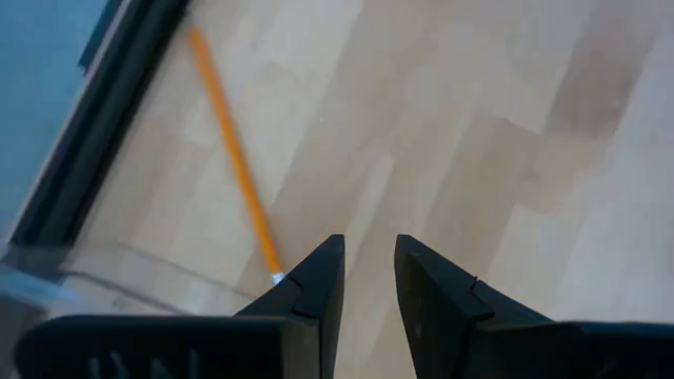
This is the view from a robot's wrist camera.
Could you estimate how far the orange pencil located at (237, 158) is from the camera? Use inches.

8.2

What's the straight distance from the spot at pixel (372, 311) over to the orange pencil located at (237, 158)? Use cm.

12.6

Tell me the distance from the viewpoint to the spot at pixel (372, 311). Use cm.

21.2

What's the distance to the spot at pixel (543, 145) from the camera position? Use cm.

22.3

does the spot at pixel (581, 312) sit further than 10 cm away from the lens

Yes

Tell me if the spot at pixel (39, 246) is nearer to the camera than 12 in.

Yes

